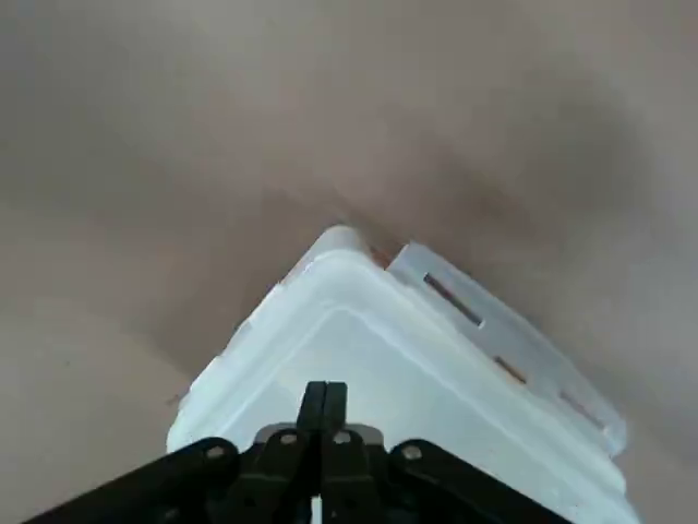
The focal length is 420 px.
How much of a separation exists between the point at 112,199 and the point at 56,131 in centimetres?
5.4

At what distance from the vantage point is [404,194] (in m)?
0.293

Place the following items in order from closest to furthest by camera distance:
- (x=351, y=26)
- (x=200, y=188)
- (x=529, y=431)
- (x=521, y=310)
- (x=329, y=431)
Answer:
(x=329, y=431) → (x=529, y=431) → (x=351, y=26) → (x=200, y=188) → (x=521, y=310)

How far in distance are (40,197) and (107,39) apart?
0.115 m

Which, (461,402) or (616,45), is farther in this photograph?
(616,45)

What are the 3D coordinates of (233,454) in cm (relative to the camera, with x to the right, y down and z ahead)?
(-3.0, 4.8, 10.9)

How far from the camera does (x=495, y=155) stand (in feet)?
0.938

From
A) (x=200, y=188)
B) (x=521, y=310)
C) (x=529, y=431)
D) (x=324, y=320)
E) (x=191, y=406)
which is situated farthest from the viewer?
(x=521, y=310)

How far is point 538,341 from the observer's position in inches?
8.15

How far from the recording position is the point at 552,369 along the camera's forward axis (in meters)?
0.210

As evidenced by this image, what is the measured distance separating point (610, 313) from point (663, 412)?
109 mm

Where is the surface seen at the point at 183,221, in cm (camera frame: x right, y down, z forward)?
(-11.7, -3.3, 29.6)

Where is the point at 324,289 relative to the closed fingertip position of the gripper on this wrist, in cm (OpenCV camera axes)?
(-0.3, -4.1, 2.4)

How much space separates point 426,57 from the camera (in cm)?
26.8

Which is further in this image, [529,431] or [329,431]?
[529,431]

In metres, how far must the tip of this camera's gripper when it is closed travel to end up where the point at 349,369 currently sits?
0.026

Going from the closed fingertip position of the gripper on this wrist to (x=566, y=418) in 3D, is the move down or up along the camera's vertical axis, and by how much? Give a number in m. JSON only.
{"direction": "down", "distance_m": 0.026}

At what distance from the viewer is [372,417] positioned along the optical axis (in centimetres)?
18.7

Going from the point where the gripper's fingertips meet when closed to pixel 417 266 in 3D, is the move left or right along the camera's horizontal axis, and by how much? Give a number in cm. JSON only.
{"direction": "right", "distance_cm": 3.8}

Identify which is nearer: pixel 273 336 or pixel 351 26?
pixel 273 336

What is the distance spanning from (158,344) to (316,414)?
0.240m

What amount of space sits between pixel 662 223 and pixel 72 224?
420 mm

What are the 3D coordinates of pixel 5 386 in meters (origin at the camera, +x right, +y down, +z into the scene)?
(-0.273, 0.094, 0.332)

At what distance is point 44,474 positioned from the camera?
35.7 centimetres

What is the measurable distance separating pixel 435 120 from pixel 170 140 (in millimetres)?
176

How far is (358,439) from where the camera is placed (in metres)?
0.107

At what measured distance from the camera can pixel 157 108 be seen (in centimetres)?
27.4
